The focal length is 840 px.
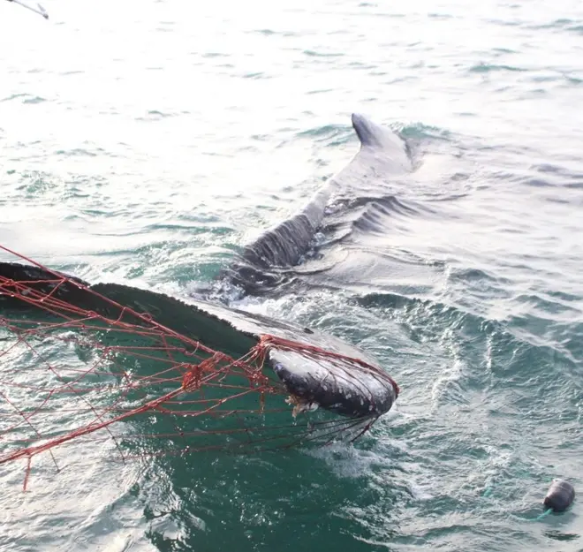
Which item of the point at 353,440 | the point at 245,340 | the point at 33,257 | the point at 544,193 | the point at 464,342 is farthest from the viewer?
the point at 544,193

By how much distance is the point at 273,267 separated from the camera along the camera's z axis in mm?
6703

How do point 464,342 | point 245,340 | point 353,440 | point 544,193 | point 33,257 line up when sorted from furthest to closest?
point 544,193 > point 33,257 > point 464,342 > point 353,440 > point 245,340

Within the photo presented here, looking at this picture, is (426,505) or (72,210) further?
(72,210)

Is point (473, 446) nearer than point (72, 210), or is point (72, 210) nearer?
point (473, 446)

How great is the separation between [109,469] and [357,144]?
7.99 metres

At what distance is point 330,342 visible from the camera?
4.54m

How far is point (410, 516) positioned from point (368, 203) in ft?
15.7

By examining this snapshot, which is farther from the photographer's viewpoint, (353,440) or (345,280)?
(345,280)

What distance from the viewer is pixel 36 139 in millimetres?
10703

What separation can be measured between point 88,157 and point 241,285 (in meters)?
4.69

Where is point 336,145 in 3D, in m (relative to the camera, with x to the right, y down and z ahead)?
(0.62, -1.79, 11.46)

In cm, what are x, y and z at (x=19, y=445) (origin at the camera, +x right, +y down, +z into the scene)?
(-146, 91, 448)

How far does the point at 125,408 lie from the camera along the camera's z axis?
15.8 ft

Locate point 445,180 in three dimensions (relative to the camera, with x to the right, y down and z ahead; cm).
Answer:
(179, -111, 973)

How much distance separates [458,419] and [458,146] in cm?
680

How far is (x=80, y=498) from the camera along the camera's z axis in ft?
13.5

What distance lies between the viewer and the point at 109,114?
12.3 metres

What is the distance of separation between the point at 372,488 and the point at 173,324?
1334mm

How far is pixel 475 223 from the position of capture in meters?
8.45

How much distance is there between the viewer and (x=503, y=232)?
27.1 ft

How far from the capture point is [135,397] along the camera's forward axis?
195 inches

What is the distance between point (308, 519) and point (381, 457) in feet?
2.14
